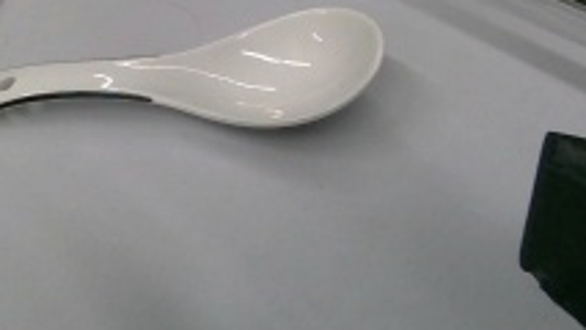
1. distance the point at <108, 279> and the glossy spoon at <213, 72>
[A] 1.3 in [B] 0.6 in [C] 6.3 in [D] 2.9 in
D
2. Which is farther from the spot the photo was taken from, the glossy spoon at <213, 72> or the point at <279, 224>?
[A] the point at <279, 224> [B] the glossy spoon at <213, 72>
B
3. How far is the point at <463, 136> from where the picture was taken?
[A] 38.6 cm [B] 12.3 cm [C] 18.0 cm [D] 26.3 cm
C
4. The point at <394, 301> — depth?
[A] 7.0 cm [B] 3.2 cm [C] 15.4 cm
C
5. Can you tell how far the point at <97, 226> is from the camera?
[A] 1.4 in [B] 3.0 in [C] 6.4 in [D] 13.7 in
C
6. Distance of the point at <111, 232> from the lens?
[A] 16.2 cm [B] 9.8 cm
A
